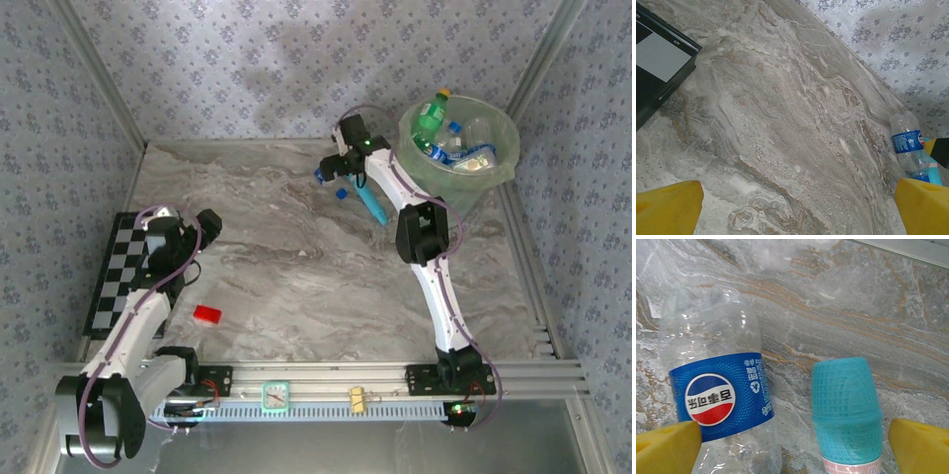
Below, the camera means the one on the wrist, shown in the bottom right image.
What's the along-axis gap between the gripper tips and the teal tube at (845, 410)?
15 mm or so.
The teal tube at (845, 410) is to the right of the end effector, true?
yes
